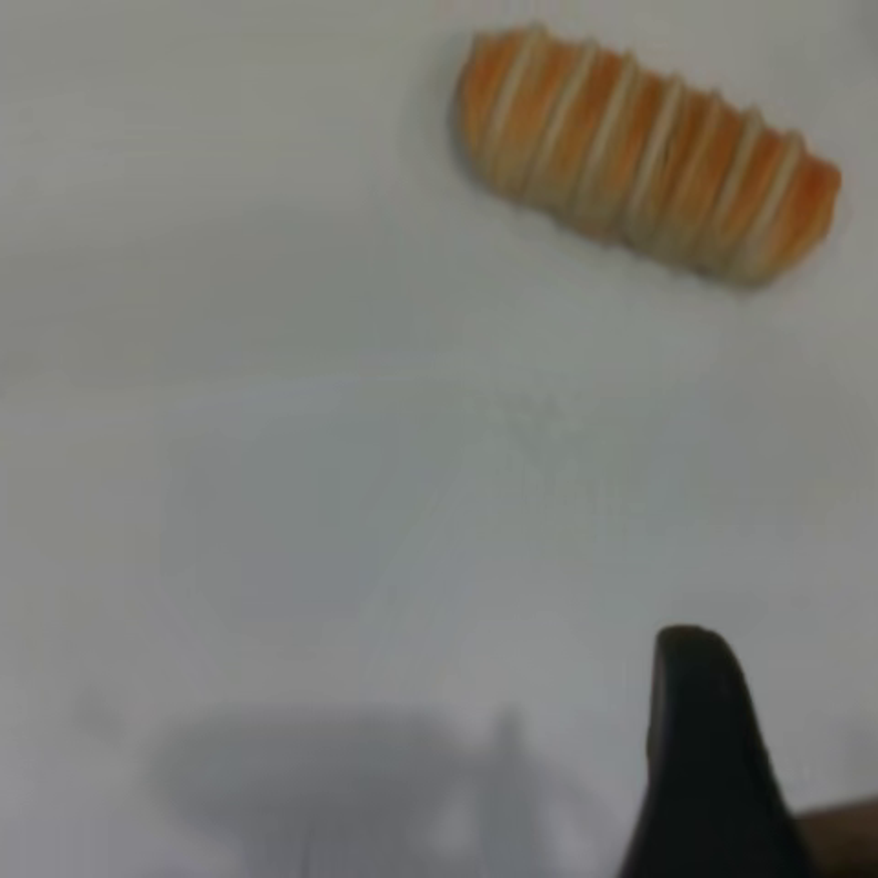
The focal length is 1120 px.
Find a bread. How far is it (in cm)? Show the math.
Position in the image: (635, 156)
Edges: (459, 79), (822, 237)
Span in pixels = sqrt((822 - 459)^2 + (237 - 79)^2) = 396 px
Actual span: about 13.3 cm
Distance = focal length * actual span / span in pixels = 1120 * 13.3 / 396 = 37.6 cm
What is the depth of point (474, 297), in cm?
39.1
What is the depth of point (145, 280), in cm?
37.8
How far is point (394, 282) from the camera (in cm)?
38.9
